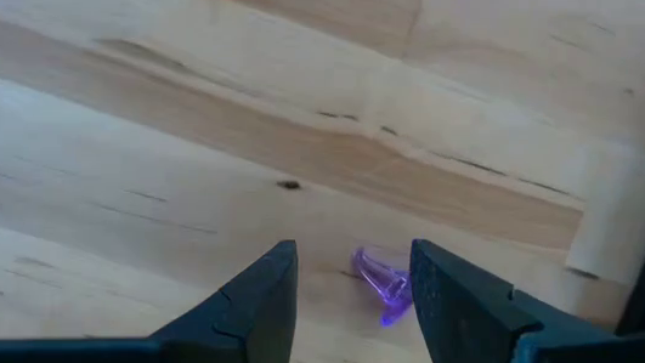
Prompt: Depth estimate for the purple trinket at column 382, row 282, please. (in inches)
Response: 5.1

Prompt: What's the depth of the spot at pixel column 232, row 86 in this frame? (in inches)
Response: 4.8

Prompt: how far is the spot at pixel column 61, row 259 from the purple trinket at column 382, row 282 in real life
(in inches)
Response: 4.1

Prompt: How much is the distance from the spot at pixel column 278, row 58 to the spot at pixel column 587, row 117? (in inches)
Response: 4.0

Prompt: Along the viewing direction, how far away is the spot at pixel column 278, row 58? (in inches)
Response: 4.8

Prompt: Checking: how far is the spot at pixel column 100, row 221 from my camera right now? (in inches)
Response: 4.9

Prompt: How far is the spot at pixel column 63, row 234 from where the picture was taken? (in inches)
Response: 4.8

